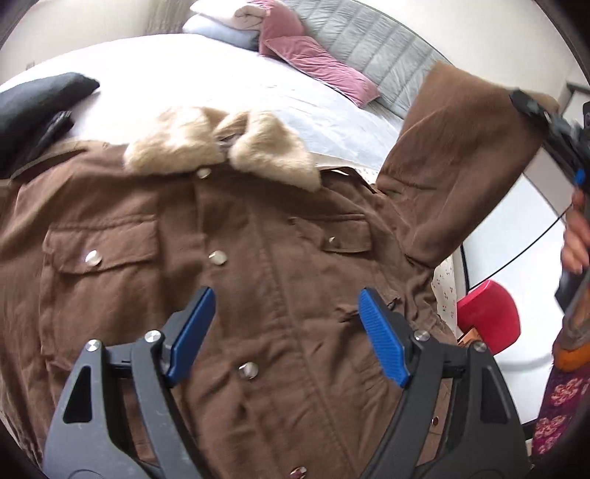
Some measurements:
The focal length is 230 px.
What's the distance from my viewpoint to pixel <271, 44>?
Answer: Around 34.0 inches.
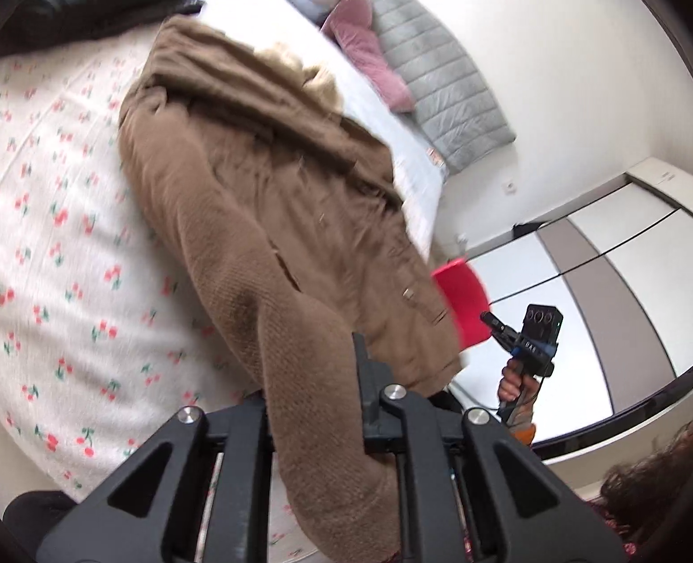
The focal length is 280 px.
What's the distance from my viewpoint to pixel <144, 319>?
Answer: Around 6.3 inches.
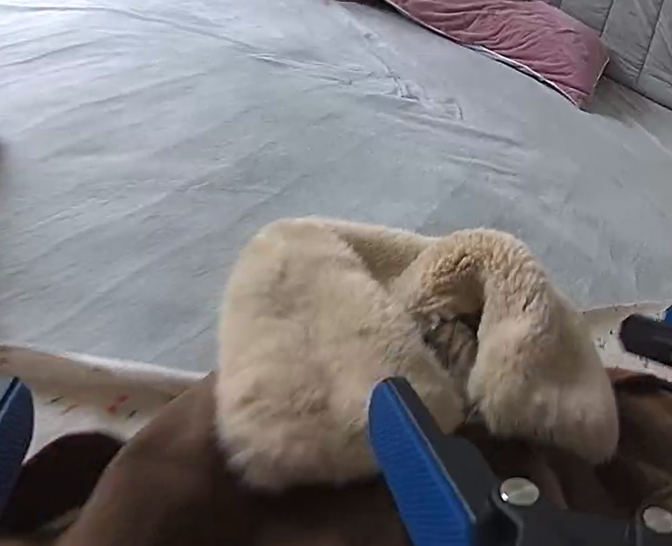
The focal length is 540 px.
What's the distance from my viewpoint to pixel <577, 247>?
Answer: Around 20.9 inches.
